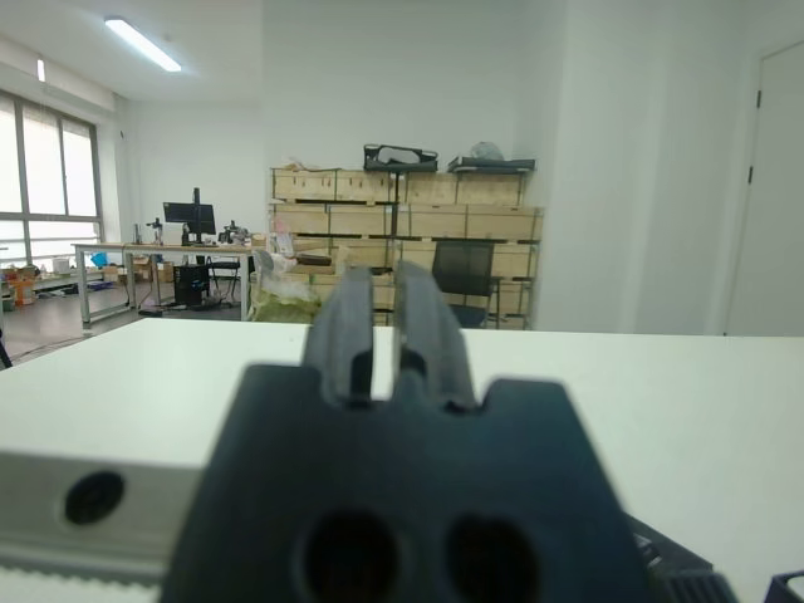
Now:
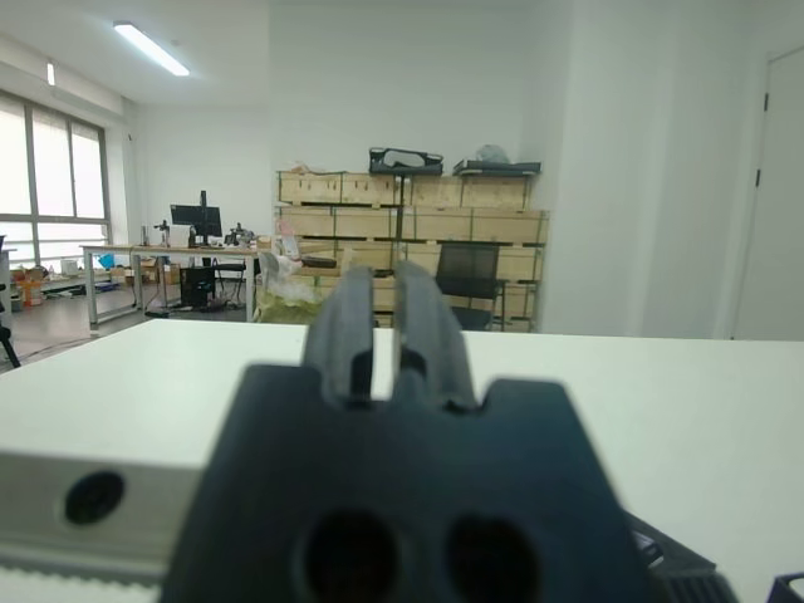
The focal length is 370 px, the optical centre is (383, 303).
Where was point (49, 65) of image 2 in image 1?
[39, 62]
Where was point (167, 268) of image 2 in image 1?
[161, 266]
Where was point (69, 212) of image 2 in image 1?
[61, 211]
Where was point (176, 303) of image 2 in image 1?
[170, 301]
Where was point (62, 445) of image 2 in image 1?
[53, 448]
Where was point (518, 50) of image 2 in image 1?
[512, 47]
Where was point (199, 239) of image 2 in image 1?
[192, 237]
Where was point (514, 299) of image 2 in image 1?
[509, 296]
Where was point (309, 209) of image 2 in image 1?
[303, 206]
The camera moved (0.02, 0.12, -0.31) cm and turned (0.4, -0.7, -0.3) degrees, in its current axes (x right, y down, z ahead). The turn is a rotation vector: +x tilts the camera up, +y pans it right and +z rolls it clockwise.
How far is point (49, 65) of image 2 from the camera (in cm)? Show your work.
Match in image 1: (39, 62)
Lens distortion: too large to triangulate
Estimated depth ≈ 384.6 cm
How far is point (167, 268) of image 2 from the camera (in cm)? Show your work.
Match in image 1: (161, 266)
Lens distortion: small
Without the rotation = (161, 266) rotated by (-0.4, 0.7, 0.3) degrees = (167, 268)
Disparity in x = 167 - 167 = 0 px, too small to triangulate
Estimated depth ≈ 440.7 cm
